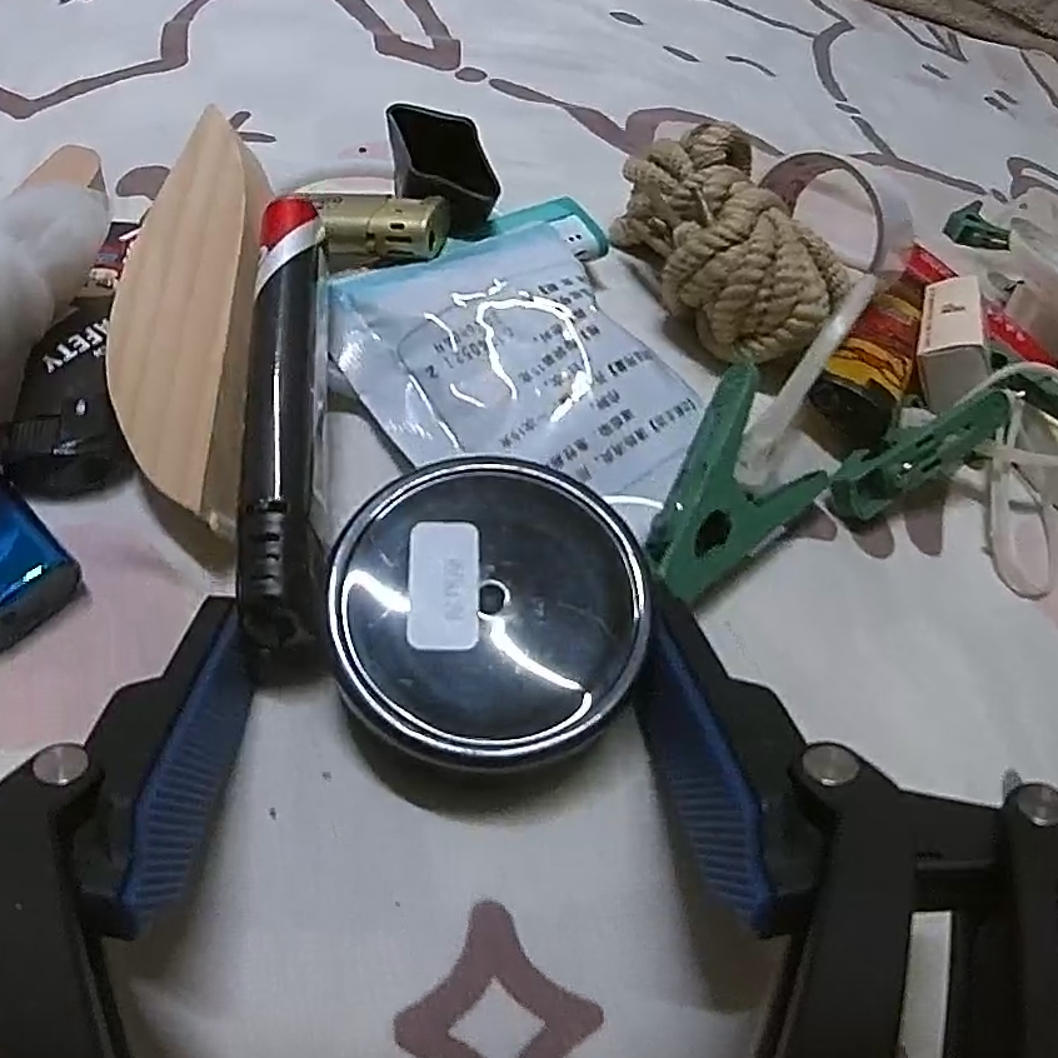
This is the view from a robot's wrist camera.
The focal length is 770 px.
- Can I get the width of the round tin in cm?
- 5 centimeters
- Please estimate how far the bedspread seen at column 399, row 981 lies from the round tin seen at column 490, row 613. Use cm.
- 5 centimeters
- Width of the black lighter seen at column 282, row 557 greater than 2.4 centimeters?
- No
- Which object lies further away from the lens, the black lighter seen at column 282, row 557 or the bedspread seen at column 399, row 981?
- The black lighter
